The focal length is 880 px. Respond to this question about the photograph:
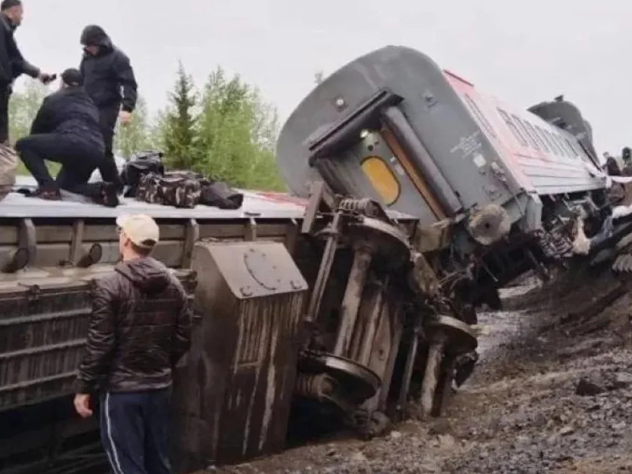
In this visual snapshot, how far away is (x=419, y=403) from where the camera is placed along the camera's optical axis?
713 cm

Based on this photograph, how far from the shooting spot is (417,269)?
680cm

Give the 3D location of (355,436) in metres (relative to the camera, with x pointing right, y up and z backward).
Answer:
(0.28, -1.41, -6.25)

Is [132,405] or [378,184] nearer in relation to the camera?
[132,405]

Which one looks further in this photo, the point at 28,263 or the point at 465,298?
the point at 465,298

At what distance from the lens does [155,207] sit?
5.42m

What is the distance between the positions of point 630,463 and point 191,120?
70.9 ft

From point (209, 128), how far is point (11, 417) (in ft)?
79.7

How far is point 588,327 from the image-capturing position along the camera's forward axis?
11.1 metres

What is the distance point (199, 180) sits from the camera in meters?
5.92

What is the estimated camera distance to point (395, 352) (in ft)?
23.1

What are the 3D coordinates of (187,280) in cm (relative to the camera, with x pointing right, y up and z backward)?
(-70, -24, -482)

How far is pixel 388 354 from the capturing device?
6.97 metres

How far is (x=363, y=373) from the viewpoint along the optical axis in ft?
19.3

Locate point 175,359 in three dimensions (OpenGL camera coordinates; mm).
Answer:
(-600, -521, -3766)

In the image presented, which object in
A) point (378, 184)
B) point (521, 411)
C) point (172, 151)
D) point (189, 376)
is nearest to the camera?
point (189, 376)

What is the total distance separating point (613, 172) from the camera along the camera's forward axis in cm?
2507

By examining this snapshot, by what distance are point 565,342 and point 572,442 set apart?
613cm

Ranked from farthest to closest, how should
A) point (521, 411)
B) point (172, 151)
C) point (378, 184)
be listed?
point (172, 151)
point (378, 184)
point (521, 411)

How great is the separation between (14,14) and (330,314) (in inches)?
122

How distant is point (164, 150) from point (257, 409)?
20375mm

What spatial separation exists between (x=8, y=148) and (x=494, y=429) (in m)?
3.52

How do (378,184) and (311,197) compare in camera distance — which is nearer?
(311,197)
